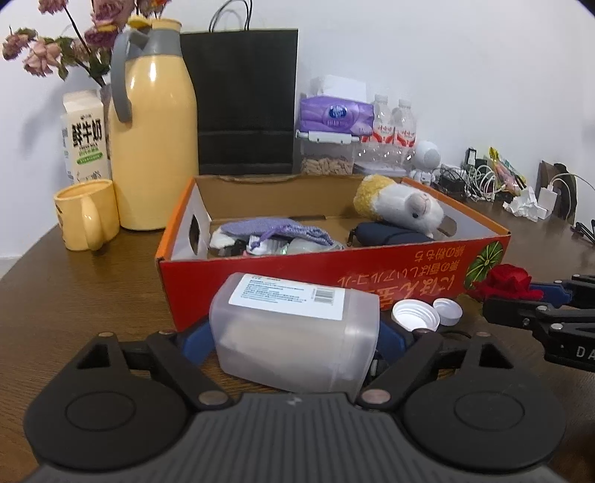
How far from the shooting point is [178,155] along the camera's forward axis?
346 millimetres

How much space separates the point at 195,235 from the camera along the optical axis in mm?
267

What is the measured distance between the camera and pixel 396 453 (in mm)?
40

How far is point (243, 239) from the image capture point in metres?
0.272

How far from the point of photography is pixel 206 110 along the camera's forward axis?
1.433 feet

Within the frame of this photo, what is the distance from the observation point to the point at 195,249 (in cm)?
24.9

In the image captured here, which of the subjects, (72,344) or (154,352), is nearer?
(154,352)

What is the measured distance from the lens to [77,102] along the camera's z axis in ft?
1.027

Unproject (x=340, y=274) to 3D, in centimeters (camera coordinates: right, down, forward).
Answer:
(3.1, 1.8, 18.8)

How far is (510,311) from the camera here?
14.1cm

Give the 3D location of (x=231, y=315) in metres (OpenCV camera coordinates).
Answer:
(-0.030, 0.032, 0.126)

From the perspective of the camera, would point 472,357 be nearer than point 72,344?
Yes

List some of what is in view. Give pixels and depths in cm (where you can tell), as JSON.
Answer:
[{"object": "yellow thermos", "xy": [153, 149], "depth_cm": 31.5}, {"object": "yellow mug", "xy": [86, 216], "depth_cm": 25.6}, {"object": "dark case", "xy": [387, 234], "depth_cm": 29.8}, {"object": "black paper bag", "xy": [245, 104], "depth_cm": 44.2}, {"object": "red cardboard box", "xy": [298, 275]}, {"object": "translucent plastic bottle", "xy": [294, 334], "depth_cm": 12.0}]

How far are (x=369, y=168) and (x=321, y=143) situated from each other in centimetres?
11.7

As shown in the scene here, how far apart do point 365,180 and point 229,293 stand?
0.270m

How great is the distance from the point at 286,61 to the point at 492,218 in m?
0.543

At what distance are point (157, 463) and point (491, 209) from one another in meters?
0.766

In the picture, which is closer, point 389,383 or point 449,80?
point 389,383
